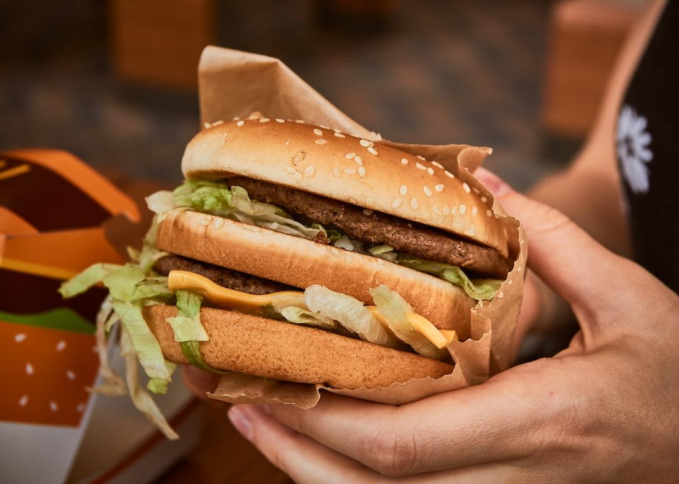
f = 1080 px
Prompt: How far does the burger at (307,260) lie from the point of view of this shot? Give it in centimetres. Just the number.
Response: 31.7

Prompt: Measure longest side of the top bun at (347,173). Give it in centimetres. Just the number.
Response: 9.4

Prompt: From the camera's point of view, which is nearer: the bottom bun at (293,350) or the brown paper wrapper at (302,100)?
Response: bottom bun

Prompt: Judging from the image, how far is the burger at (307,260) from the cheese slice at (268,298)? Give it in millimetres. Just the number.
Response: 17

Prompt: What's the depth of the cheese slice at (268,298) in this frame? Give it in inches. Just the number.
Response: 12.6

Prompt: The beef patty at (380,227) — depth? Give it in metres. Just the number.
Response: 0.327

